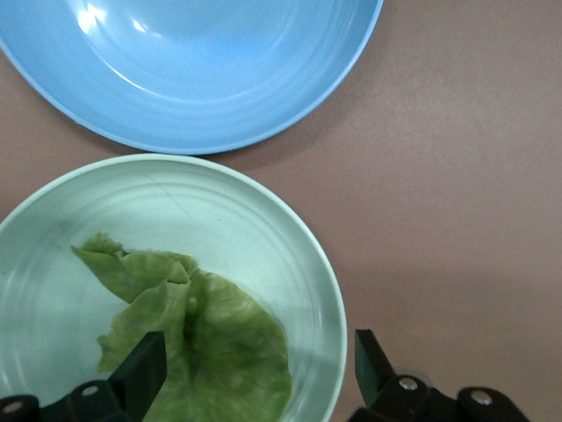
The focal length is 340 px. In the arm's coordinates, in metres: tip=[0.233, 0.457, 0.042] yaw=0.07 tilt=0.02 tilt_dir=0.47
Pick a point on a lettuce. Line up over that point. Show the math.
Lettuce: pixel (201, 343)
Spot straight below the gripper: (262, 313)
Gap right in the picture ≈ -0.034 m
Gap up in the picture ≈ -0.015 m
Picture right, in the arm's axes = (cos(yaw), sin(yaw)) = (cos(0.07), sin(0.07)) = (0.998, 0.070)
Picture up, in the arm's axes = (-sin(yaw), cos(yaw)) = (-0.070, 0.998)
Move = gap right × picture right + gap up × picture up = -0.034 × (0.998, 0.070) + (-0.015) × (-0.070, 0.998) = (-0.033, -0.017) m
Target = tip + move = (0.233, 0.457) + (-0.033, -0.017) = (0.200, 0.440) m
Length of the move = √((-0.033)² + (-0.017)²) = 0.037 m
Already lined up (within 0.02 m)? 0.037 ≥ 0.02, so no
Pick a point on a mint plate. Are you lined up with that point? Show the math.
Mint plate: pixel (219, 211)
Spot straight below the gripper: (262, 313)
Gap right in the picture ≈ -0.023 m
Gap up in the picture ≈ 0.057 m
Picture right, in the arm's axes = (cos(yaw), sin(yaw)) = (cos(0.07), sin(0.07)) = (0.998, 0.070)
Picture up, in the arm's axes = (-sin(yaw), cos(yaw)) = (-0.070, 0.998)
Move = gap right × picture right + gap up × picture up = -0.023 × (0.998, 0.070) + 0.057 × (-0.070, 0.998) = (-0.027, 0.055) m
Target = tip + move = (0.233, 0.457) + (-0.027, 0.055) = (0.206, 0.512) m
Length of the move = √((-0.027)² + 0.055²) = 0.061 m
Lined up (within 0.02 m)? 0.061 ≥ 0.02, so no
